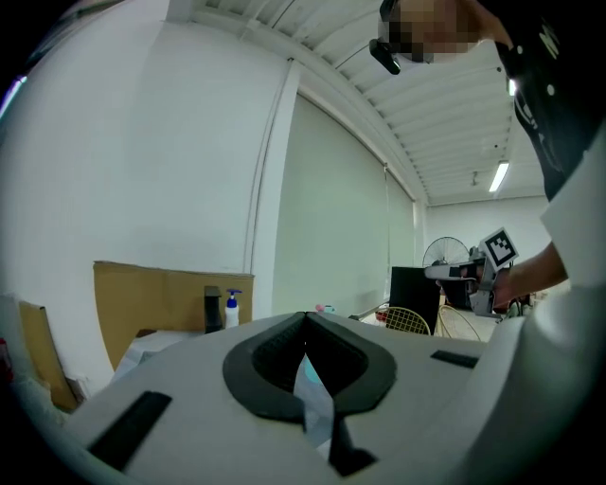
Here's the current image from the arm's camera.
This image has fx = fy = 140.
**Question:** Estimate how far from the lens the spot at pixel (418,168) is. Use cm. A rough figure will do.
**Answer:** 227 cm

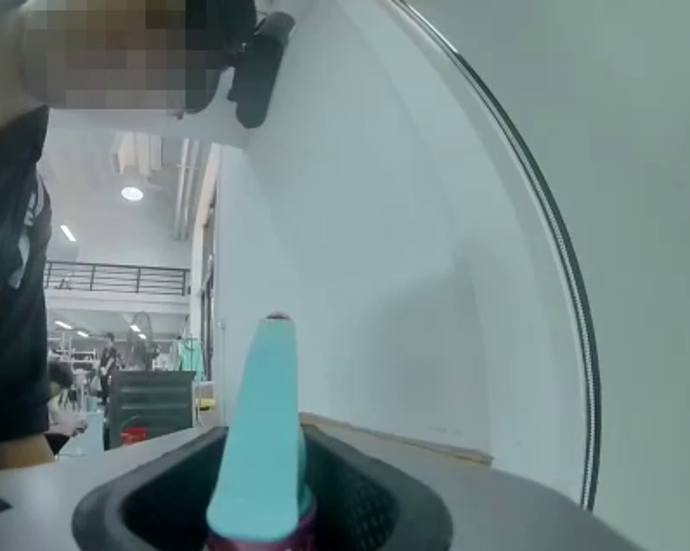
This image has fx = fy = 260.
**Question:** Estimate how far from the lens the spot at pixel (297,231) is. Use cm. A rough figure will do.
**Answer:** 96 cm

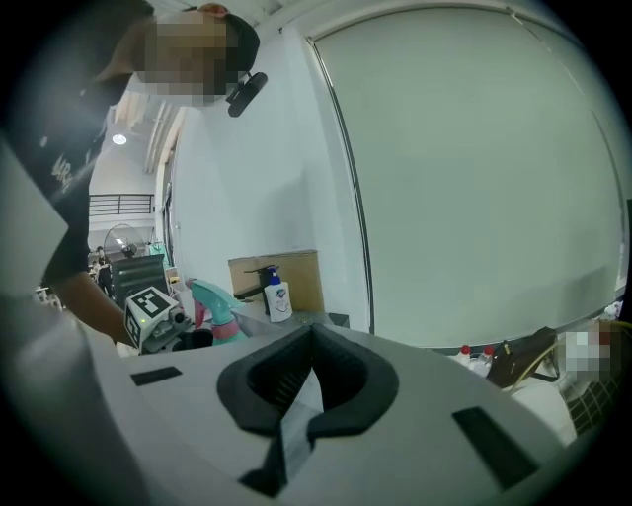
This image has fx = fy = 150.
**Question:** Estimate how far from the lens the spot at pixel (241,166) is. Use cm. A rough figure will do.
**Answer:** 71 cm

